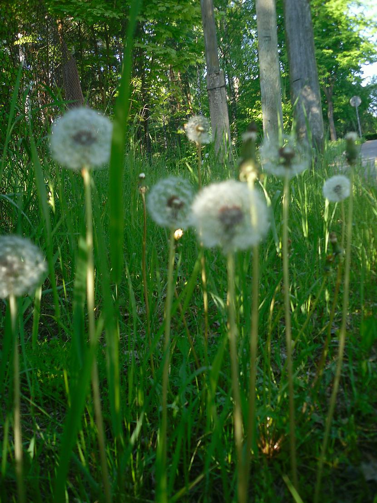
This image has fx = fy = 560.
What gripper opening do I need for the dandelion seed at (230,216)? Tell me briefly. 2.0 in, roughly.
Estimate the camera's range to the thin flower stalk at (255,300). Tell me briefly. 15.2 in from the camera.
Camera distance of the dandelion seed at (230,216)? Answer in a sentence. The dandelion seed at (230,216) sits about 14.1 in away.
